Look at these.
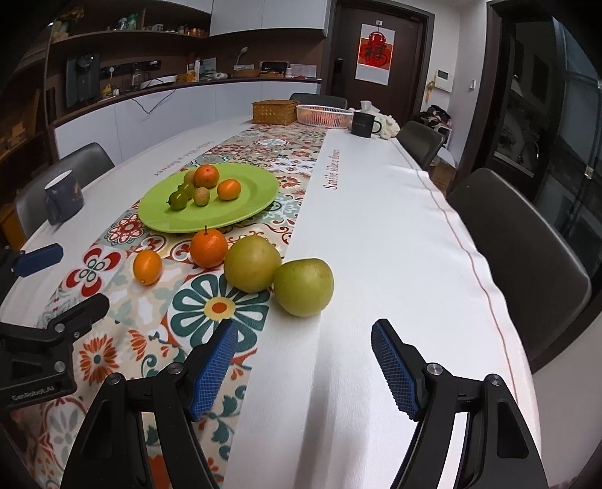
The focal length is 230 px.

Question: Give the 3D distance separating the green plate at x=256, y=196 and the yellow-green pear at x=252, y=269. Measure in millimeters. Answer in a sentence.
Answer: A string stretched from the green plate at x=256, y=196 to the yellow-green pear at x=252, y=269 would measure 174 millimeters.

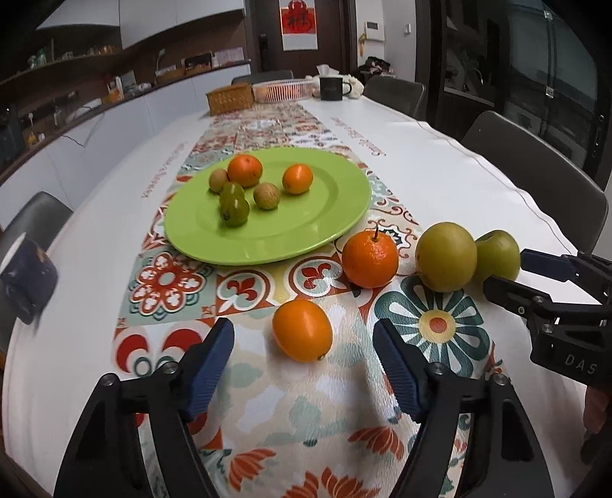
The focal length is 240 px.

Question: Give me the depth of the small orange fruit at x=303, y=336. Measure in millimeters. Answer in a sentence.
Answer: From where the picture was taken, the small orange fruit at x=303, y=336 is about 117 millimeters away.

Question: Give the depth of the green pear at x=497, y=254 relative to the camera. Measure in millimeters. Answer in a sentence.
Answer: The green pear at x=497, y=254 sits 128 millimeters from the camera.

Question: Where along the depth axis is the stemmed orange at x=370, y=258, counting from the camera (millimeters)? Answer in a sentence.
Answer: Looking through the camera, the stemmed orange at x=370, y=258 is about 146 millimeters away.

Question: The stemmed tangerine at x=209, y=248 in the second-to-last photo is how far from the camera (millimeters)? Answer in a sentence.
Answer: The distance from the camera to the stemmed tangerine at x=209, y=248 in the second-to-last photo comes out to 211 millimeters.

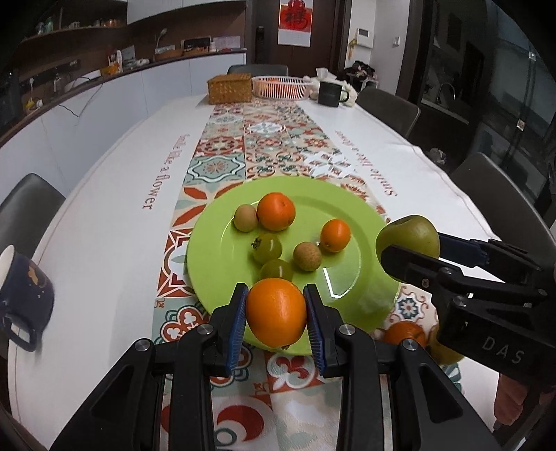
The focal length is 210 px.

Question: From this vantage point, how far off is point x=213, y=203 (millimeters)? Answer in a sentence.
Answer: Measured from the camera, point x=213, y=203 is 239 millimeters away.

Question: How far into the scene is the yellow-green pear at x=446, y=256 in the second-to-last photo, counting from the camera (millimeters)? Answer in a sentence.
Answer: The scene depth at the yellow-green pear at x=446, y=256 in the second-to-last photo is 132 millimeters.

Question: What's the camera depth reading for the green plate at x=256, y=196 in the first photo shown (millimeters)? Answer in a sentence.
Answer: The picture puts the green plate at x=256, y=196 in the first photo shown at a depth of 324 millimeters.

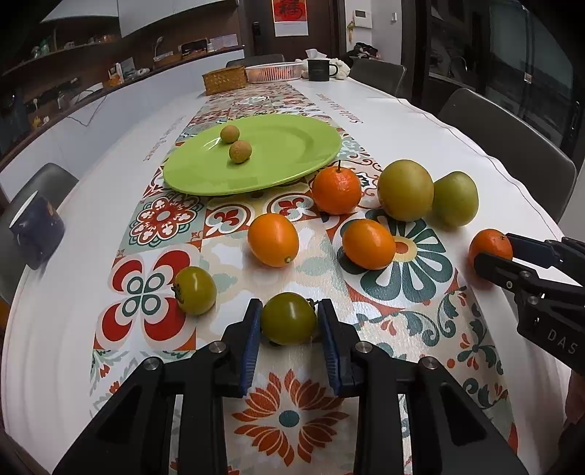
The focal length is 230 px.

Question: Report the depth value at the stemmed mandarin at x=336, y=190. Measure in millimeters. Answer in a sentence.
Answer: The stemmed mandarin at x=336, y=190 appears at a camera distance of 162 millimeters.

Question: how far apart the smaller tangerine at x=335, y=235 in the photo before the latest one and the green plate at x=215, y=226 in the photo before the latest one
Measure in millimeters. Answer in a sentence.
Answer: As the crow flies, the smaller tangerine at x=335, y=235 in the photo before the latest one to the green plate at x=215, y=226 in the photo before the latest one is 125 millimeters.

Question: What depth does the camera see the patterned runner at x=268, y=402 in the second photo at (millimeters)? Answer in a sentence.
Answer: The picture puts the patterned runner at x=268, y=402 in the second photo at a depth of 116 millimeters.

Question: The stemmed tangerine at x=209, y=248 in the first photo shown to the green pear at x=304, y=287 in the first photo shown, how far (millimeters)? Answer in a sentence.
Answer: The real-world distance between the stemmed tangerine at x=209, y=248 in the first photo shown and the green pear at x=304, y=287 in the first photo shown is approximately 105 millimeters.

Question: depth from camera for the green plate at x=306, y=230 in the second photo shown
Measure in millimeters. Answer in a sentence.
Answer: The green plate at x=306, y=230 in the second photo shown is at a depth of 191 millimeters.

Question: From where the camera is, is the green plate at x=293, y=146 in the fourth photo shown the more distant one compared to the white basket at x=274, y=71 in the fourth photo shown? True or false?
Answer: False.

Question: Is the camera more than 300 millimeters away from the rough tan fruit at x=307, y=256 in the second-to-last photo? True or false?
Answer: False.

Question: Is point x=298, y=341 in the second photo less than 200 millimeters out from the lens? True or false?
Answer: True.

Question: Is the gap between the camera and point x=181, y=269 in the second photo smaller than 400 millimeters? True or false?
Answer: True.

